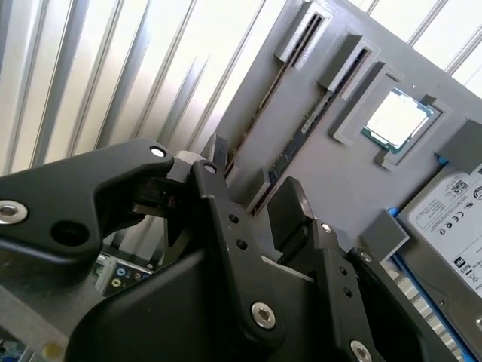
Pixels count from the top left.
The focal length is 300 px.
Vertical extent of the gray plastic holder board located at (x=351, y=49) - 26 mm
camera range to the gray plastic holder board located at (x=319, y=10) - 165 mm
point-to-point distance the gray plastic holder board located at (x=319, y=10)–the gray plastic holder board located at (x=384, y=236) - 179 mm
